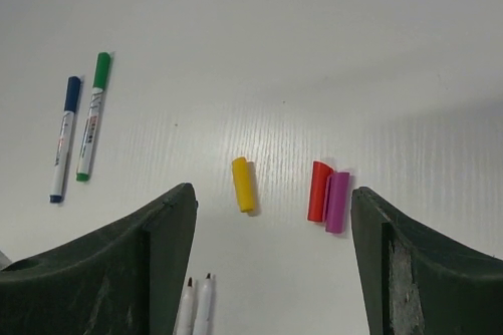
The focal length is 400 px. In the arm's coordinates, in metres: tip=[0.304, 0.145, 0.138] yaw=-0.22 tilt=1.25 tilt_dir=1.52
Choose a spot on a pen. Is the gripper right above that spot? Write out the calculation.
Pen: at (56, 194)
Going straight down, the gripper lands at: (373, 228)
Offset right in the picture ≈ -0.316 m
Offset up in the picture ≈ 0.049 m
Picture right, in the arm's axes = (cos(yaw), sin(yaw)) = (cos(-0.22), sin(-0.22)) = (0.976, -0.218)
Picture up, in the arm's axes = (-sin(yaw), cos(yaw)) = (0.218, 0.976)
Move = offset right × picture right + offset up × picture up = -0.316 × (0.976, -0.218) + 0.049 × (0.218, 0.976) = (-0.298, 0.117) m
Goal = tip + move = (0.304, 0.145) + (-0.298, 0.117) = (0.006, 0.262) m
Distance to move = √((-0.298)² + 0.117²) = 0.320 m
Lined up (within 0.02 m)? 0.320 ≥ 0.02, so no
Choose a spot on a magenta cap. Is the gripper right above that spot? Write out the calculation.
Magenta cap: at (339, 179)
Going straight down, the gripper lands at: (373, 228)
Offset right in the picture ≈ -0.019 m
Offset up in the picture ≈ 0.034 m
Picture right, in the arm's axes = (cos(yaw), sin(yaw)) = (cos(-0.22), sin(-0.22)) = (0.976, -0.218)
Picture up, in the arm's axes = (-sin(yaw), cos(yaw)) = (0.218, 0.976)
Move = offset right × picture right + offset up × picture up = -0.019 × (0.976, -0.218) + 0.034 × (0.218, 0.976) = (-0.011, 0.037) m
Goal = tip + move = (0.304, 0.145) + (-0.011, 0.037) = (0.293, 0.182) m
Distance to move = √((-0.011)² + 0.037²) = 0.039 m
Lined up (within 0.02 m)? 0.039 ≥ 0.02, so no
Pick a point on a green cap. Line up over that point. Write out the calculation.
Green cap: at (103, 62)
Going straight down, the gripper lands at: (373, 228)
Offset right in the picture ≈ -0.277 m
Offset up in the picture ≈ 0.189 m
Picture right, in the arm's axes = (cos(yaw), sin(yaw)) = (cos(-0.22), sin(-0.22)) = (0.976, -0.218)
Picture up, in the arm's axes = (-sin(yaw), cos(yaw)) = (0.218, 0.976)
Move = offset right × picture right + offset up × picture up = -0.277 × (0.976, -0.218) + 0.189 × (0.218, 0.976) = (-0.229, 0.245) m
Goal = tip + move = (0.304, 0.145) + (-0.229, 0.245) = (0.075, 0.390) m
Distance to move = √((-0.229)² + 0.245²) = 0.335 m
Already lined up (within 0.02 m)? 0.335 ≥ 0.02, so no
